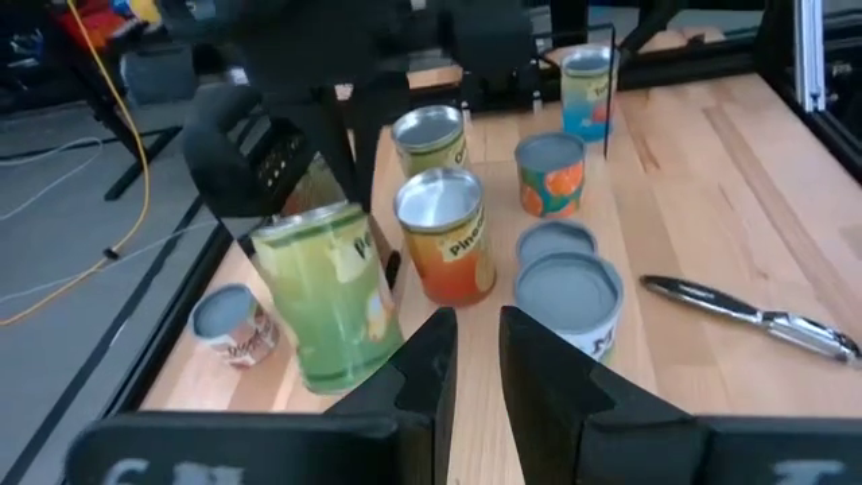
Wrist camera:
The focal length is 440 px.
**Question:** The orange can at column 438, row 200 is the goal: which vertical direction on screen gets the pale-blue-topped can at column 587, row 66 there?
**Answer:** Down.

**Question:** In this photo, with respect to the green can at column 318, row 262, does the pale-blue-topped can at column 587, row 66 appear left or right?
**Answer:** Right.

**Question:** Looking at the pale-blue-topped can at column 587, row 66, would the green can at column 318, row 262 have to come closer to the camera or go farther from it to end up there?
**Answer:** Farther.

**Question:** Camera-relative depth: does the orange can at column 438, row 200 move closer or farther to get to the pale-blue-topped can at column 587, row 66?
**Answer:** Farther.

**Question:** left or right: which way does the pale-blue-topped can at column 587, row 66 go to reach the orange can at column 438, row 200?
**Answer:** Left.

